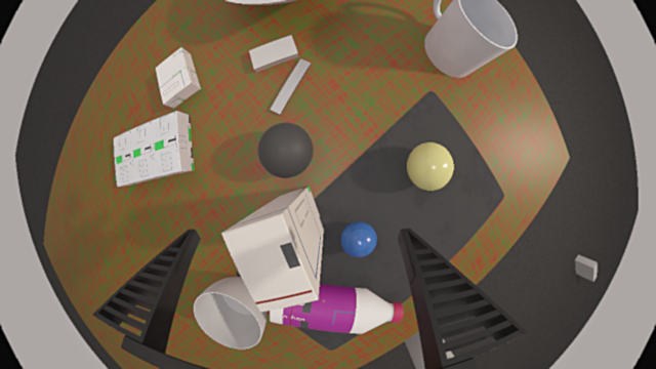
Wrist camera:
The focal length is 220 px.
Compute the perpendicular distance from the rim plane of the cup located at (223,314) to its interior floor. 6.5 centimeters
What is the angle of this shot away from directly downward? 5 degrees
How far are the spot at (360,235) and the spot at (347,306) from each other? 8.8 centimeters
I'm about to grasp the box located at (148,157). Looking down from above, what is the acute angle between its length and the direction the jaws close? 6 degrees
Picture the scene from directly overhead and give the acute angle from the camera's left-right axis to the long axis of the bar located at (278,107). 62 degrees
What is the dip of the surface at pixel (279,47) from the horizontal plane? 0 degrees
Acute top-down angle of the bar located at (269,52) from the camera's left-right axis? 18 degrees
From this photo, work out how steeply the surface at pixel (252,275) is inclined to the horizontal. 0 degrees
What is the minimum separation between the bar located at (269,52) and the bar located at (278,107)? 0.7 centimeters
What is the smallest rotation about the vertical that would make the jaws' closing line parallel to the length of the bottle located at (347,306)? 10 degrees
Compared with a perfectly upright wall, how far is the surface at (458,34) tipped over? 0 degrees
